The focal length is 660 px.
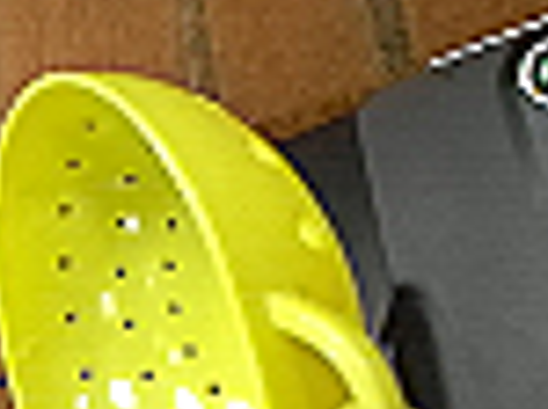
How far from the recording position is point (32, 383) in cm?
19.6

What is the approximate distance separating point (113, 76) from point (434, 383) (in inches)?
18.91

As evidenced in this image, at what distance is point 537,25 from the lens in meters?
0.563

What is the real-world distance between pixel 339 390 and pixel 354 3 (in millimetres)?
877

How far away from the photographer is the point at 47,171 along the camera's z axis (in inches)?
8.17

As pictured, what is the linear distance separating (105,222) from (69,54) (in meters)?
1.171

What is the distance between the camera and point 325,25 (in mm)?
959

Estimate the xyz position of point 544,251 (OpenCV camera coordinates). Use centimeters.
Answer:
(21.8, 3.8, 55.9)

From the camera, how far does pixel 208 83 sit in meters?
1.072

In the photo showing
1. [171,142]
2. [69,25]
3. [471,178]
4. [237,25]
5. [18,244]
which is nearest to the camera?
[171,142]

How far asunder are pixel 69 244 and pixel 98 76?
0.217ft

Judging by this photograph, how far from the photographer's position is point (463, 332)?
58.2 cm

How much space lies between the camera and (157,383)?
21.9cm

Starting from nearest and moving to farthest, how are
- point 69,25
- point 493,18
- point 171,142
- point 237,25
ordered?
point 171,142
point 493,18
point 237,25
point 69,25

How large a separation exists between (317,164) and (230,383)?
17.41 inches

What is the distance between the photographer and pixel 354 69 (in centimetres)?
92.6

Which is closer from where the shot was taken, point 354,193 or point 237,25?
point 354,193

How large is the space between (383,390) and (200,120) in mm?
100

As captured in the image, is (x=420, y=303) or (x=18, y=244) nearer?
(x=18, y=244)

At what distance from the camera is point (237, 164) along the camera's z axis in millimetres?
170

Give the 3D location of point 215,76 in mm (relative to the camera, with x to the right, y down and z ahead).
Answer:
(-96, -210, 1065)

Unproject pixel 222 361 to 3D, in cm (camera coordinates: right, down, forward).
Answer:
(-1.6, 4.9, 20.7)

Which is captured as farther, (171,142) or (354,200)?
(354,200)
